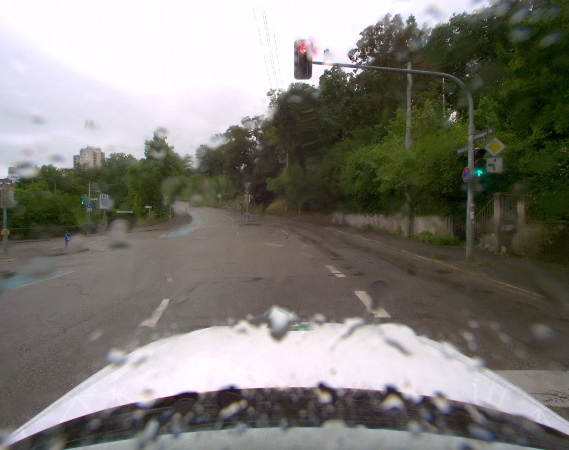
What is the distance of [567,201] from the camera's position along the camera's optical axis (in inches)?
281

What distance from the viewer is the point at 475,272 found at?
22.9 ft

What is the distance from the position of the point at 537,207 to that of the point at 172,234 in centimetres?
1977

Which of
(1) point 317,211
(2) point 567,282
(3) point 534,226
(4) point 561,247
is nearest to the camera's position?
(2) point 567,282

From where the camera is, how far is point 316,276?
6997mm

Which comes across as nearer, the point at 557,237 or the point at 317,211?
the point at 557,237

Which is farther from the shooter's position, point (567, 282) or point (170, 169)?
point (170, 169)

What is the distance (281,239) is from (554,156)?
11366 millimetres

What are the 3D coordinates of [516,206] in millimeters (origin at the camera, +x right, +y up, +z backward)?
(7207, 582, -8765)

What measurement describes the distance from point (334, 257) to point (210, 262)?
4.19 meters

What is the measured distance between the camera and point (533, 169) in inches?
314

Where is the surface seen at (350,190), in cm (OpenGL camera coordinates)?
(477, 247, -2042)

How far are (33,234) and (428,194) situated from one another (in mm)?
28627

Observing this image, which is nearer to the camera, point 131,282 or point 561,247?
point 131,282

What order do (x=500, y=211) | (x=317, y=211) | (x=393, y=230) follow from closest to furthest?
(x=500, y=211)
(x=393, y=230)
(x=317, y=211)

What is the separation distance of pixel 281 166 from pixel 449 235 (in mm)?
44313

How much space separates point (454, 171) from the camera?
10.8 metres

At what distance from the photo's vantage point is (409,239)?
550 inches

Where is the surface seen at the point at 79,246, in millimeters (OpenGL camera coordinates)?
(-11678, -1177, -16181)

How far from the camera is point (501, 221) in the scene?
30.5 feet

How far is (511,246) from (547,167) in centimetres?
255

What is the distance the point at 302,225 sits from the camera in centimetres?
2746

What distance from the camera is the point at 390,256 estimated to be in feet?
33.1
